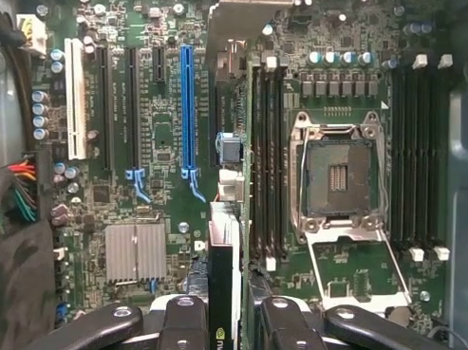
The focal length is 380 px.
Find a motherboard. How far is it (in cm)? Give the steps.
Pixel: (142, 126)
Opposite edges: (38, 141), (444, 148)
Size in pixels = sqrt((444 - 38)^2 + (148 - 141)^2) = 406 px
Actual size: about 31.5 cm
Distance from the camera = focal length * actual size / size in pixels = 380 * 31.5 / 406 = 29.5 cm
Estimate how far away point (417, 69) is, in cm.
28.3
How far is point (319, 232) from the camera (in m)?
0.285
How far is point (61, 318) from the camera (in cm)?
28.2
